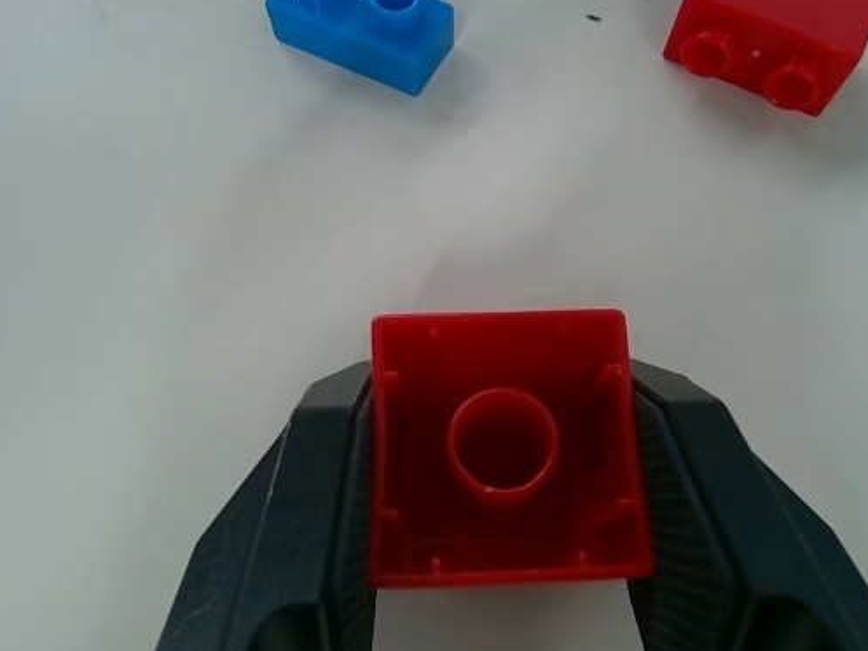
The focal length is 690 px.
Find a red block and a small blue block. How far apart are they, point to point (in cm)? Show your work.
Red block: pixel (509, 480), depth: about 8.8 cm
Small blue block: pixel (369, 23), depth: about 13.4 cm
Gap across the image: about 8.2 cm
Depth gap = 13.4 - 8.8 = 4.6 cm
Straight-line distance = sqrt(gap across the image^2 + depth gap^2) = sqrt(8.2^2 + 4.6^2) = 9.4 cm
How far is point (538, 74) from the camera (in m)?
0.143
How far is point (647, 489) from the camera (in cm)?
7.5
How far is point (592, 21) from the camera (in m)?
0.149
